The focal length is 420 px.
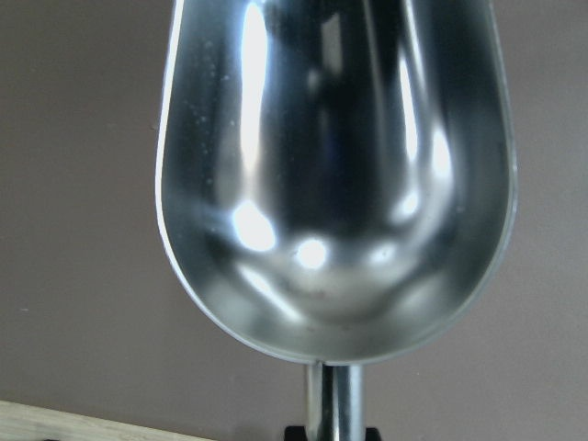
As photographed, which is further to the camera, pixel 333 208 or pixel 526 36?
pixel 526 36

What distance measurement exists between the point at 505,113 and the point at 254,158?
0.257ft

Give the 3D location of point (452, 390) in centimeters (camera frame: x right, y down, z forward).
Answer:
(14.9, 16.2, 40.3)

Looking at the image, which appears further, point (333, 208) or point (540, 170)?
point (540, 170)

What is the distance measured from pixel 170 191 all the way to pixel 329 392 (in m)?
0.071

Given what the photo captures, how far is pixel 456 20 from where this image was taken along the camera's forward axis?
0.413 ft

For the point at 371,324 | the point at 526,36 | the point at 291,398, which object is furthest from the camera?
the point at 291,398

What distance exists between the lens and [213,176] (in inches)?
4.96

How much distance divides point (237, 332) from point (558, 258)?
36.6 cm

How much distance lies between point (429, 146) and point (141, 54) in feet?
0.940

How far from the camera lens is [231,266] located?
124 millimetres

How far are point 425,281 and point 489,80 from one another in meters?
0.065

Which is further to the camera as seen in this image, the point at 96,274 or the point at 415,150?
the point at 96,274

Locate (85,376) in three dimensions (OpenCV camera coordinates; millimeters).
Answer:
(-192, 144, 389)

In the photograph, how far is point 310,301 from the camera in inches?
4.83

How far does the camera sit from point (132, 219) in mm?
363

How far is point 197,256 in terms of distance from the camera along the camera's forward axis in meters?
0.123

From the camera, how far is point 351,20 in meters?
0.124

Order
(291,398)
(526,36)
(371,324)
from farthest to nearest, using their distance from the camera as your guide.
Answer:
1. (291,398)
2. (526,36)
3. (371,324)

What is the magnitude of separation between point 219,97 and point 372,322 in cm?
7.9

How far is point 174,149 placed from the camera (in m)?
0.123

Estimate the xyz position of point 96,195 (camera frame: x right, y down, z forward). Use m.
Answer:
(-0.168, -0.020, 0.358)

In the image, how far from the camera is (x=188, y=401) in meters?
0.397
